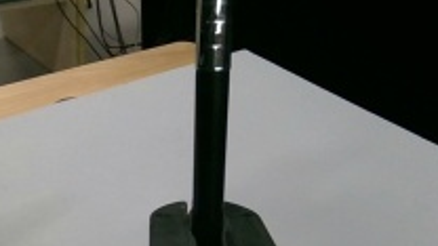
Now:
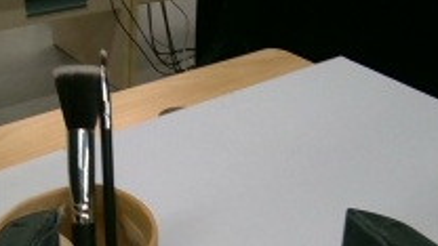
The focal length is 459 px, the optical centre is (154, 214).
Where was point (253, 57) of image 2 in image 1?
[160, 50]
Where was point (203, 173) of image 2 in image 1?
[76, 160]
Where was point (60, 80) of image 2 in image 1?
out of view
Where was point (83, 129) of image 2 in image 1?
out of view
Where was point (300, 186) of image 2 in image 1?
[169, 172]
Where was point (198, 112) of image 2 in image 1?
[87, 102]
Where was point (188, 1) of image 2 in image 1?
out of view
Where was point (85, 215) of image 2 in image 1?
out of view
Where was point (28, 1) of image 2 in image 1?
out of view
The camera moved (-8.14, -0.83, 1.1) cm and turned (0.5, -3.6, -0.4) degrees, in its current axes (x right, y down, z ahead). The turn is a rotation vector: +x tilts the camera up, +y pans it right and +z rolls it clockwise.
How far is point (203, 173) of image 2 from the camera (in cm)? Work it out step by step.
Same point in image 1: (76, 160)
Lens distortion: small
Corrected for the turn = (76, 160) rotated by (-0.5, 3.6, 0.4) degrees = (106, 164)
Shift in x = 106 − 203 = -97 px
Pixels from centre = 106 − 154 = -48 px
Depth = (focal length × move right − pixels from centre × move ahead) / shift = (459 × (-8.14) − (-48) × 1.1) / (-97) = (-3736.26 − (-52.8)) / (-97) = -3683.46 / (-97) = 38.0 cm
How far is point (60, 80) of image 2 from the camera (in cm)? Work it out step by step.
Same point in image 1: out of view, so can't triangulate
Depth ≈ 21.7 cm
